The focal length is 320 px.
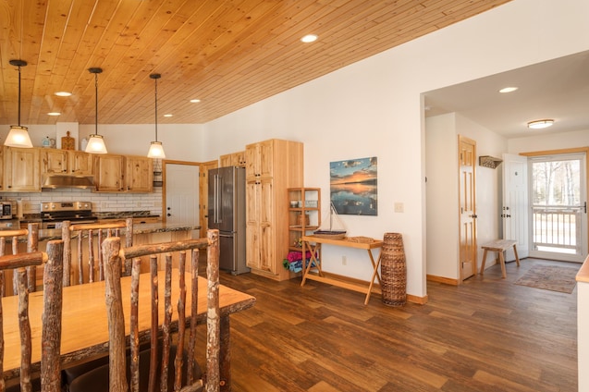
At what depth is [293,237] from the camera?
4969 mm

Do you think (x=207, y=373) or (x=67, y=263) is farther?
(x=67, y=263)

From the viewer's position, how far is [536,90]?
3649mm

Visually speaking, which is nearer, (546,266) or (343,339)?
(343,339)

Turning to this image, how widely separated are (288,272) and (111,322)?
3984mm

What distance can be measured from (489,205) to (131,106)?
21.4ft

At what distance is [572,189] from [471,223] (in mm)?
2911

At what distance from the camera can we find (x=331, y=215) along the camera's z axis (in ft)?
15.4

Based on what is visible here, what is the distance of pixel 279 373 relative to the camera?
2.25m

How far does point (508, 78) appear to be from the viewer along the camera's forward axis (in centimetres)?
323

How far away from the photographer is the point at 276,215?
4714mm

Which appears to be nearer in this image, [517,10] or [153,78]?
[517,10]

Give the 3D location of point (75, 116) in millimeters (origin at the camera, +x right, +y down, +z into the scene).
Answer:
(-3922, -1432, 5681)

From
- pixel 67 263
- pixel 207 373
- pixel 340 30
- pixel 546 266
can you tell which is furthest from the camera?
pixel 546 266

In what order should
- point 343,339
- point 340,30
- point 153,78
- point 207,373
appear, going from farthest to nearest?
point 153,78 → point 340,30 → point 343,339 → point 207,373

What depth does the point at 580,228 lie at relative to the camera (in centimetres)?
598

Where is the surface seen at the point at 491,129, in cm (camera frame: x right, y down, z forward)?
(358, -120, 577)

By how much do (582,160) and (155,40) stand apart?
7.36 metres

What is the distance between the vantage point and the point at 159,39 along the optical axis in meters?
3.11

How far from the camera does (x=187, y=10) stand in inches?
104

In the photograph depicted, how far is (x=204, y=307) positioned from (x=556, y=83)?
4164 mm

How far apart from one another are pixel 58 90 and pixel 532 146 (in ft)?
27.4

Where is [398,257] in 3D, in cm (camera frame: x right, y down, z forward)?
(119, 70, 361)
